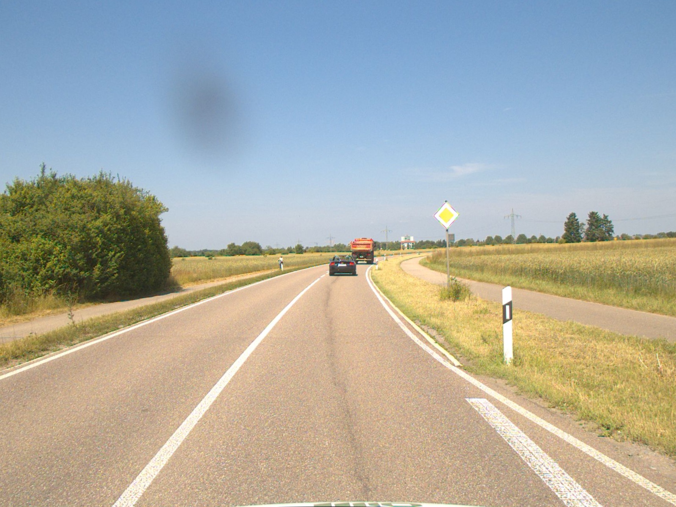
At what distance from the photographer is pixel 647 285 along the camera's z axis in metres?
20.7

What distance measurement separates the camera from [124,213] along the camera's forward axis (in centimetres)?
3357

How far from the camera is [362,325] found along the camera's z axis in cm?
1466

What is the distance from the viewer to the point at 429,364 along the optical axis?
9.66 m

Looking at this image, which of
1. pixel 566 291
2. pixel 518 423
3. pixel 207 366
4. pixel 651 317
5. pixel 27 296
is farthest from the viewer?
pixel 27 296

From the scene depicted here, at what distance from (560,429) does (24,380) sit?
6.29 m

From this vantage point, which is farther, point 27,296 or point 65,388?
point 27,296

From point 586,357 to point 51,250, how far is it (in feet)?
79.5

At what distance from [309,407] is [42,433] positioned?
8.03 ft

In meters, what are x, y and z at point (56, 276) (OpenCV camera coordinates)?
(-11.71, 0.90, 28.27)

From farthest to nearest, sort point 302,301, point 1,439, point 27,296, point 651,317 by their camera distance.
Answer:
point 27,296, point 302,301, point 651,317, point 1,439

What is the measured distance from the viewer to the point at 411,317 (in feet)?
54.2

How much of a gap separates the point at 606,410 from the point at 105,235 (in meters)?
28.0

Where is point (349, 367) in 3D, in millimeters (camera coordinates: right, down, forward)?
(155, 1477, 9264)

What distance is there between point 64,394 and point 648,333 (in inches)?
406

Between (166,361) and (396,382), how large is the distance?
350cm

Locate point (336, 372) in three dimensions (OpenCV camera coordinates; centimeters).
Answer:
(-2, 149, 902)

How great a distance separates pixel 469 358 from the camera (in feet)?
34.2

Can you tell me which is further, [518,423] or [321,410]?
[321,410]

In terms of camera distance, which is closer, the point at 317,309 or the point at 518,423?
the point at 518,423

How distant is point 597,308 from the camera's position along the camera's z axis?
18.1 meters

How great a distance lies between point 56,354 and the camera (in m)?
10.5

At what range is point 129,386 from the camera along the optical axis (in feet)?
25.7
